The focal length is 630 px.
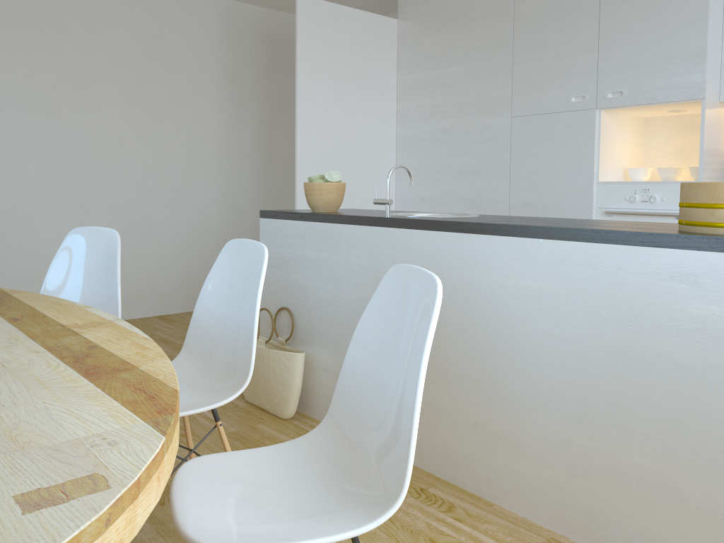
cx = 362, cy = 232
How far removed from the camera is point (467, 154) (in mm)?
4450

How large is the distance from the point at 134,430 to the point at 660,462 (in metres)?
1.44

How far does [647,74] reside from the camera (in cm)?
346

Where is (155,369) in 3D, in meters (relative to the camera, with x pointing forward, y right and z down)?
(1.14, -0.38, 0.25)

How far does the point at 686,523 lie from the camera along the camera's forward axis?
1.65 m

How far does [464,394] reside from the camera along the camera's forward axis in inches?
86.8

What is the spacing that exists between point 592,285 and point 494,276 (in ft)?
1.15

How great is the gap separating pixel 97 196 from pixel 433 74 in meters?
2.73

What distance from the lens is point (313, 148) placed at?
4.47 m

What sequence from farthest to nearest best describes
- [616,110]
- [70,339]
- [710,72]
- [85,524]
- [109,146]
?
[109,146]
[616,110]
[710,72]
[70,339]
[85,524]

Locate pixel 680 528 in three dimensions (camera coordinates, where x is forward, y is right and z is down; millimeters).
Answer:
(1658, 844, 786)

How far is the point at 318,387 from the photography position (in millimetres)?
2865

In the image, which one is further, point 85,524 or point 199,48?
point 199,48

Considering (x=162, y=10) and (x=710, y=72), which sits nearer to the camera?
(x=710, y=72)

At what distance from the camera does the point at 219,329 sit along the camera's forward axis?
6.49 ft

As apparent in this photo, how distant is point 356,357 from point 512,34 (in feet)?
10.8

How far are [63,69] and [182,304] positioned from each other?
2065mm

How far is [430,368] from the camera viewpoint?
7.63 feet

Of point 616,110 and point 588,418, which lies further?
point 616,110

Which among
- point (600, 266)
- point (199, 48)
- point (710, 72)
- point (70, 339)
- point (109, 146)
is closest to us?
point (70, 339)

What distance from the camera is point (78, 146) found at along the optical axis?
4.71 meters

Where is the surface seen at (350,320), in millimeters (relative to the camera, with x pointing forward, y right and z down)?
(2672, -50, 378)

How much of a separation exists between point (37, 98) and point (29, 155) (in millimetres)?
412
